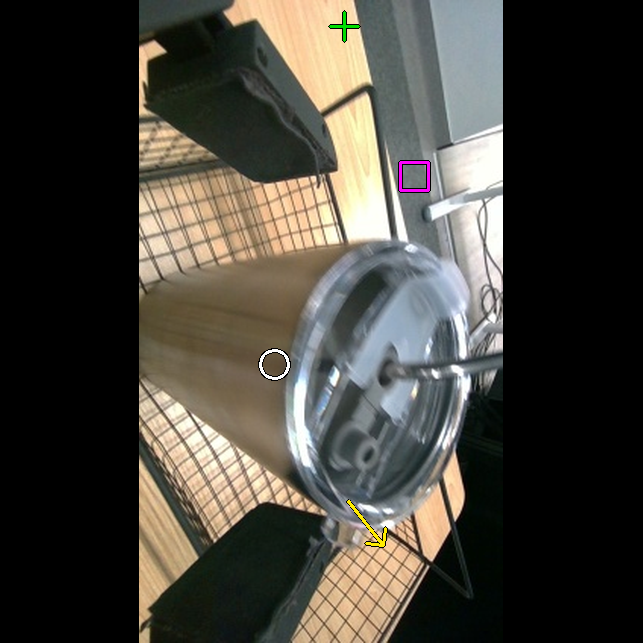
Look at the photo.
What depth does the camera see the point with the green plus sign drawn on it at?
0.294 meters.
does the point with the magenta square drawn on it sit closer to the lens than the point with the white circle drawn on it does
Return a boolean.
False
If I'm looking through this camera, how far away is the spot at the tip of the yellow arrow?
0.377 meters.
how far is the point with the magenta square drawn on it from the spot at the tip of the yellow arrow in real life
1.371 meters.
